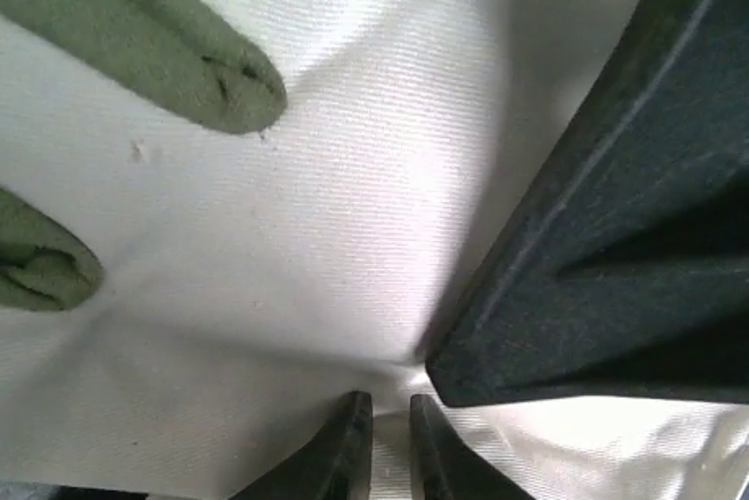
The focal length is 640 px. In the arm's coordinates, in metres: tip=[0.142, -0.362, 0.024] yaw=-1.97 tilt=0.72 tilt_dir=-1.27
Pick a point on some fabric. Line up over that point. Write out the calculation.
Fabric: pixel (285, 263)
Where the gripper would land: (382, 402)
Offset right in the image ≈ -0.022 m
Offset up in the image ≈ 0.039 m
Image right, in the arm's axes = (cos(yaw), sin(yaw)) = (cos(-1.97), sin(-1.97)) = (-0.389, -0.921)
Image up, in the arm's axes = (-sin(yaw), cos(yaw)) = (0.921, -0.389)
Move = offset right × image right + offset up × image up = -0.022 × (-0.389, -0.921) + 0.039 × (0.921, -0.389) = (0.044, 0.005) m
Target = tip + move = (0.142, -0.362) + (0.044, 0.005) = (0.186, -0.357) m
Length of the move = √(0.044² + 0.005²) = 0.044 m
Lined up already (within 0.02 m)? 0.044 ≥ 0.02, so no
